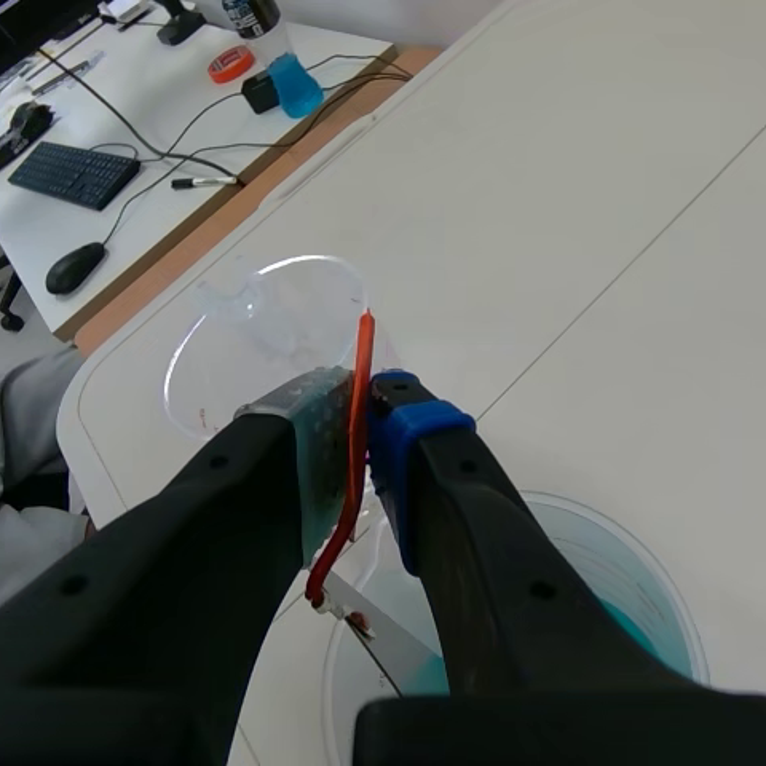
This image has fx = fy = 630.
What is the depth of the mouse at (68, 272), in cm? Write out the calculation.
Physical size ≈ 10.6 cm
Endpoints: (49, 292), (99, 242)
Apparent size = √((99 − 49)² + (292 − 242)²) = 71 px
Depth = focal length × physical size / apparent size = 630 × 10.6 / 71 = 94.1 cm
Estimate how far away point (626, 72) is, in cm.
40.2
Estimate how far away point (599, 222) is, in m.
0.34
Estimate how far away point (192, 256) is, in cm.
89.3
